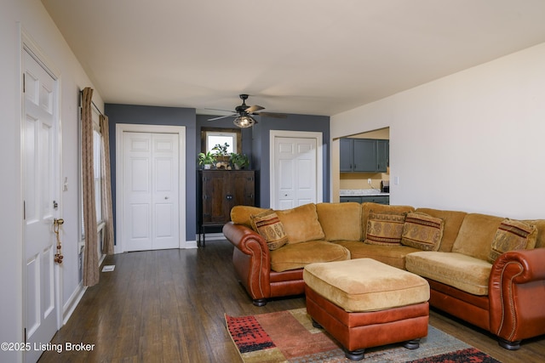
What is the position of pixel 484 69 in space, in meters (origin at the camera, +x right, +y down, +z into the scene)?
(2.31, -1.23, 3.71)

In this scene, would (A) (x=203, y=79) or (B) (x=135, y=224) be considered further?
(B) (x=135, y=224)

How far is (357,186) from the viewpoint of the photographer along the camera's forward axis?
307 inches

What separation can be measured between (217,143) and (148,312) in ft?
14.1

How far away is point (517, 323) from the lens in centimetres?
243

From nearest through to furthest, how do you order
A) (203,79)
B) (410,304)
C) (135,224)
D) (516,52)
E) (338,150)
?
(410,304), (516,52), (203,79), (135,224), (338,150)

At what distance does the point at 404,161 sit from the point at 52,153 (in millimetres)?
4279

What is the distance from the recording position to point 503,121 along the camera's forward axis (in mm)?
3527

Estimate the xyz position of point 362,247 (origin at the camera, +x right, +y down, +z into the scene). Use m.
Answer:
(1.02, 0.75, 3.86)

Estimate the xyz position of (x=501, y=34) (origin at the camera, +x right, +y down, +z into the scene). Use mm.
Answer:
(1983, -1278, 2947)

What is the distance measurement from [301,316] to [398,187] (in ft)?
9.11

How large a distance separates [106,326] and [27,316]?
0.86m

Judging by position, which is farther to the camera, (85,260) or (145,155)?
(145,155)

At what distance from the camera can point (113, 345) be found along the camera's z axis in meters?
2.53

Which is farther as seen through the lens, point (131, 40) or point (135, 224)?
point (135, 224)

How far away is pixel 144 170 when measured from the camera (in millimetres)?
5895

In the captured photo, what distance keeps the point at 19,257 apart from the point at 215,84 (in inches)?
126

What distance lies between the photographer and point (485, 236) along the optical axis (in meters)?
3.23

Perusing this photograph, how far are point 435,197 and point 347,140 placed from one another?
10.7 ft

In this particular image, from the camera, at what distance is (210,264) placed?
4.93 m

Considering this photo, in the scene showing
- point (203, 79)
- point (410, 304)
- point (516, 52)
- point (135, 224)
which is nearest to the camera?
point (410, 304)

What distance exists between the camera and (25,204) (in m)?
2.10

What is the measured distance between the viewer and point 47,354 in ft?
7.84
